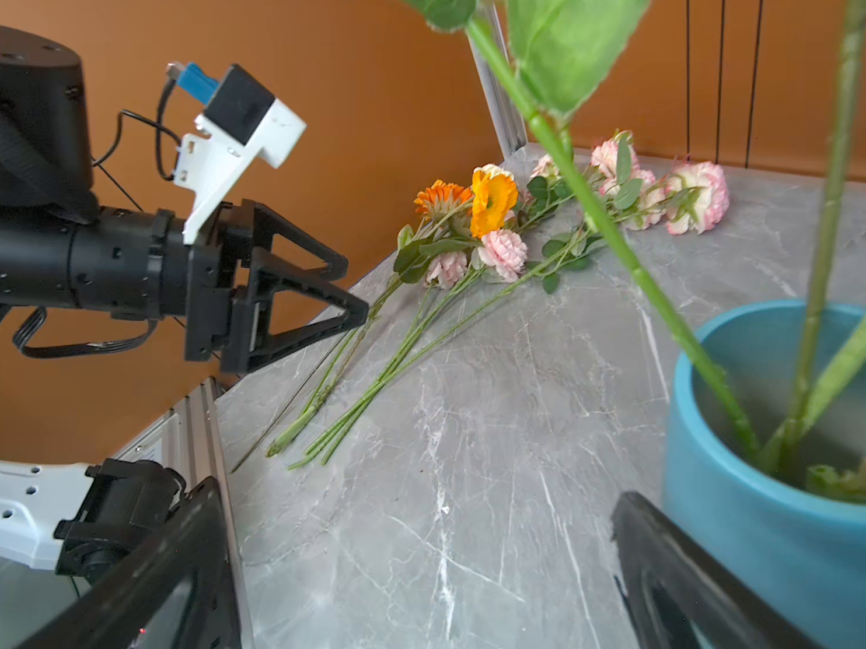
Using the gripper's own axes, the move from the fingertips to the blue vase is 12cm to the right, 2cm down and 0cm back.
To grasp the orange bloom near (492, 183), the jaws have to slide right.
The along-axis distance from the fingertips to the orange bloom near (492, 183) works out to 36cm.
